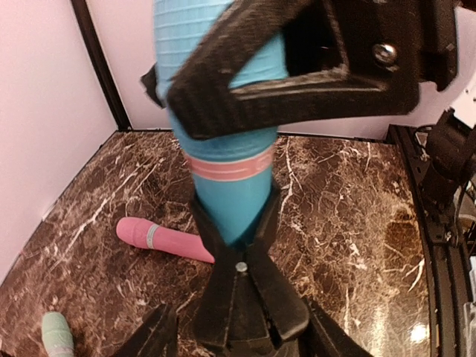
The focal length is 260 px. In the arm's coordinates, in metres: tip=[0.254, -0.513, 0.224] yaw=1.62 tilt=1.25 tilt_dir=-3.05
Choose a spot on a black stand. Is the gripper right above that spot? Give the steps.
Black stand: at (241, 297)
Going straight down, the gripper lands at: (238, 314)
Error right in the picture ≈ 0.003 m
Error up in the picture ≈ 0.001 m
Picture right, in the arm's axes = (cos(yaw), sin(yaw)) = (cos(1.62), sin(1.62)) = (-0.049, 0.999)
Picture up, in the arm's axes = (-sin(yaw), cos(yaw)) = (-0.999, -0.049)
Move = error right * picture right + error up * picture up = 0.003 * (-0.049, 0.999) + 0.001 * (-0.999, -0.049) = (-0.001, 0.003) m
New position = tip + move = (0.254, -0.513) + (-0.001, 0.003) = (0.253, -0.510) m
Distance to move = sqrt((-0.001)^2 + 0.003^2) = 0.003 m
Lined up (within 0.02 m)? 0.003 < 0.02, so yes
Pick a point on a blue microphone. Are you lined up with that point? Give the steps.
Blue microphone: at (227, 205)
Going straight down, the gripper lands at: (238, 314)
Error right in the picture ≈ 0.000 m
Error up in the picture ≈ 0.034 m
Picture right, in the arm's axes = (cos(yaw), sin(yaw)) = (cos(1.62), sin(1.62)) = (-0.049, 0.999)
Picture up, in the arm's axes = (-sin(yaw), cos(yaw)) = (-0.999, -0.049)
Move = error right * picture right + error up * picture up = 0.000 * (-0.049, 0.999) + 0.034 * (-0.999, -0.049) = (-0.034, -0.002) m
New position = tip + move = (0.254, -0.513) + (-0.034, -0.002) = (0.220, -0.515) m
Distance to move = sqrt((-0.034)^2 + (-0.002)^2) = 0.034 m
Lined up (within 0.02 m)? 0.034 >= 0.02, so no
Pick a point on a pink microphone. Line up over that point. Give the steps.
Pink microphone: at (166, 239)
Going straight down, the gripper lands at: (238, 314)
Error right in the picture ≈ -0.119 m
Error up in the picture ≈ 0.162 m
Picture right, in the arm's axes = (cos(yaw), sin(yaw)) = (cos(1.62), sin(1.62)) = (-0.049, 0.999)
Picture up, in the arm's axes = (-sin(yaw), cos(yaw)) = (-0.999, -0.049)
Move = error right * picture right + error up * picture up = -0.119 * (-0.049, 0.999) + 0.162 * (-0.999, -0.049) = (-0.156, -0.127) m
New position = tip + move = (0.254, -0.513) + (-0.156, -0.127) = (0.098, -0.640) m
Distance to move = sqrt((-0.156)^2 + (-0.127)^2) = 0.201 m
Already lined up (within 0.02 m)? 0.201 >= 0.02, so no
